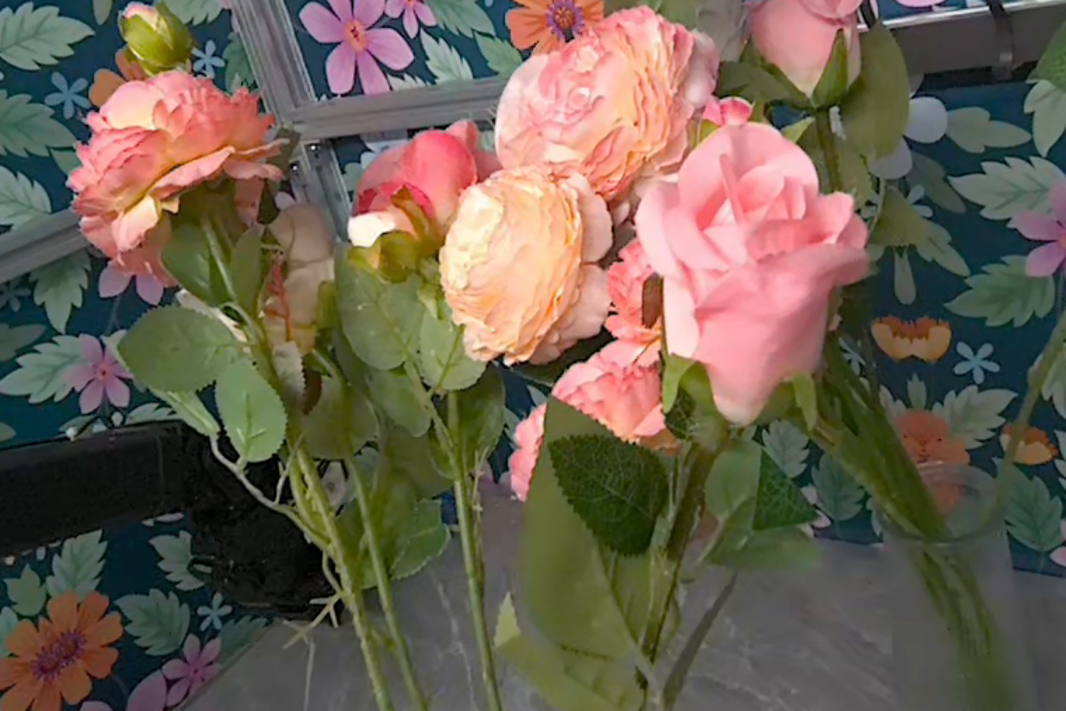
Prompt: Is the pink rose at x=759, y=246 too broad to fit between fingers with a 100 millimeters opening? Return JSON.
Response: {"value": false}

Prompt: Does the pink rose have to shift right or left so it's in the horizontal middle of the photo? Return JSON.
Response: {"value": "left"}

